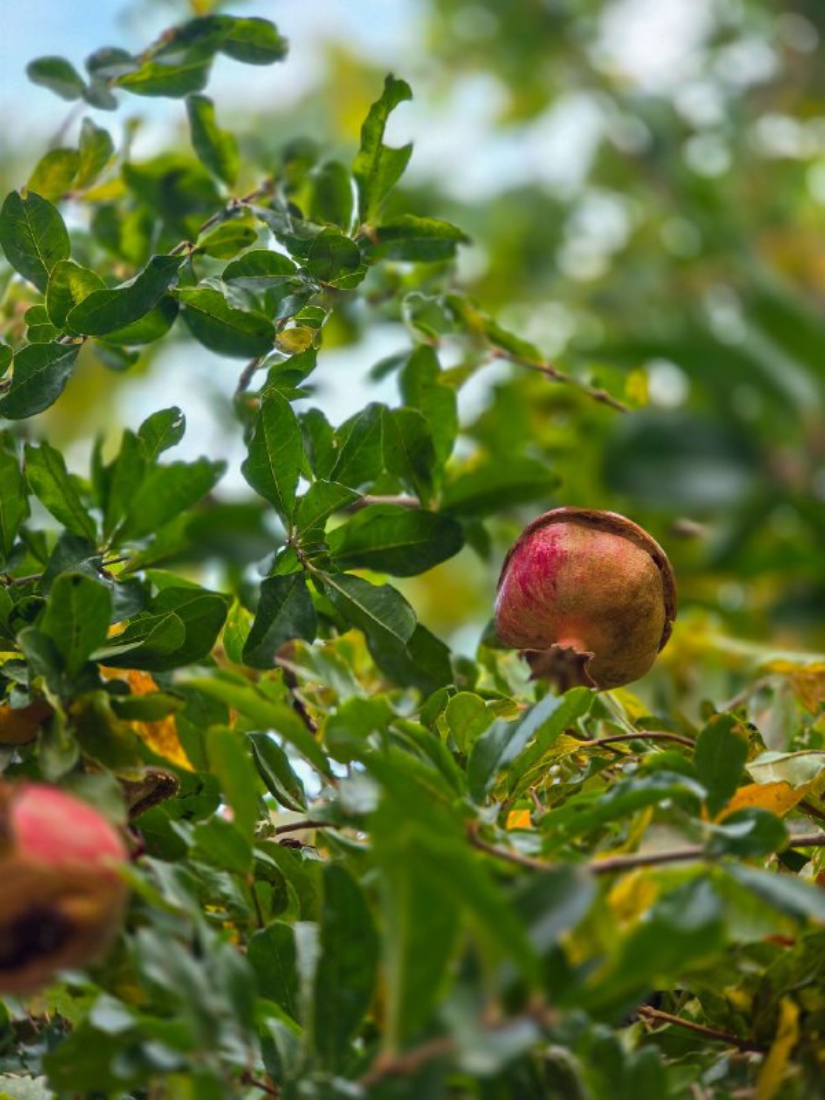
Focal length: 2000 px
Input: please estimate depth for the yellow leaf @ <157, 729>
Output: 78.2 centimetres.
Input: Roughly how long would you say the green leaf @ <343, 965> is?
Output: 5.9 centimetres.
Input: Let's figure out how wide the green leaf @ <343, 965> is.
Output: 1.7 centimetres.
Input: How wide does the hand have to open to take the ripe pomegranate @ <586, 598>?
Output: 7.5 centimetres.
